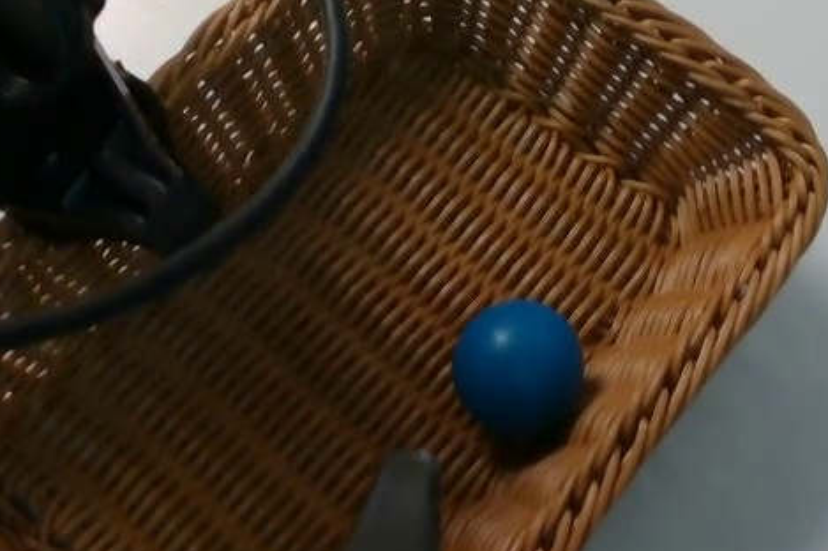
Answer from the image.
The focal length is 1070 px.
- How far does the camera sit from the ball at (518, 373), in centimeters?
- 33.9 centimeters.
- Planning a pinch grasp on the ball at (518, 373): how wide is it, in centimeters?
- 4.3 centimeters.
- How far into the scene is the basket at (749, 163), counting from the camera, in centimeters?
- 36.2 centimeters.
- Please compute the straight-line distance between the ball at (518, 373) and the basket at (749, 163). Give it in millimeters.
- 107 millimeters.
